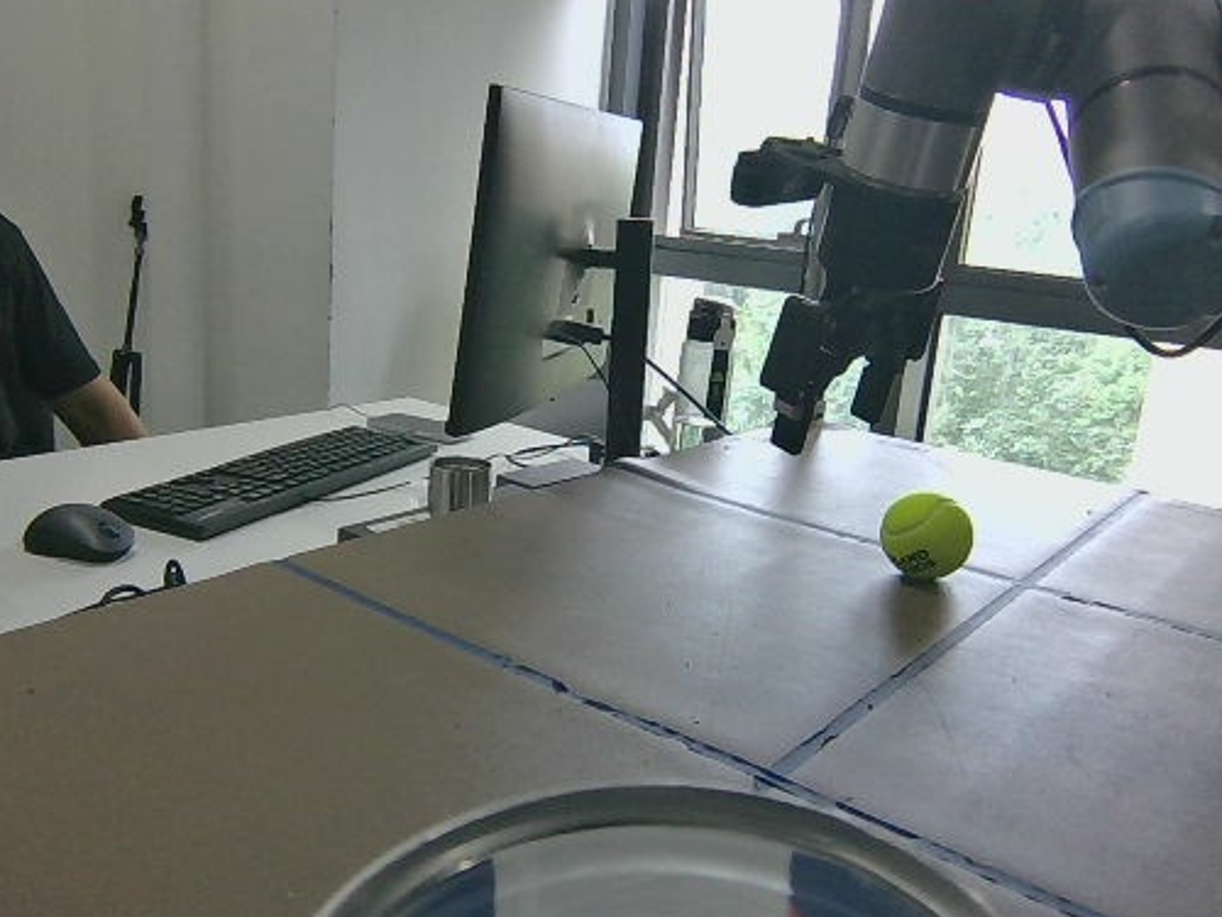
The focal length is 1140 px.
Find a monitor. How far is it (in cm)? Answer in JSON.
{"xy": [558, 160], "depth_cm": 113.6}
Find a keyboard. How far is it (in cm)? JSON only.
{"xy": [196, 507], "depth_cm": 117.3}
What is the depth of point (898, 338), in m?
0.692
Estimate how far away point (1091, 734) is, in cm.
63.7
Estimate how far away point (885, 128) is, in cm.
61.2
